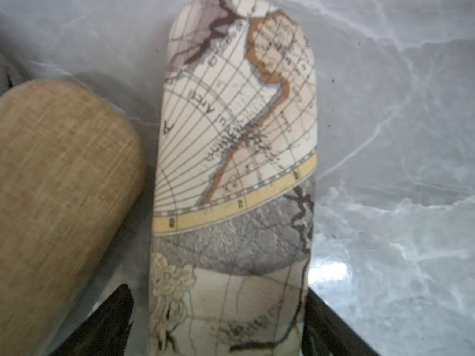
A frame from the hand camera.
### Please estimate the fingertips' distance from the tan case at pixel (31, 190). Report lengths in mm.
82mm

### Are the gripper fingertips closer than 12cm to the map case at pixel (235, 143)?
yep

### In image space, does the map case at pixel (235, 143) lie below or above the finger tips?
above

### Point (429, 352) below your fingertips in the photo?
yep

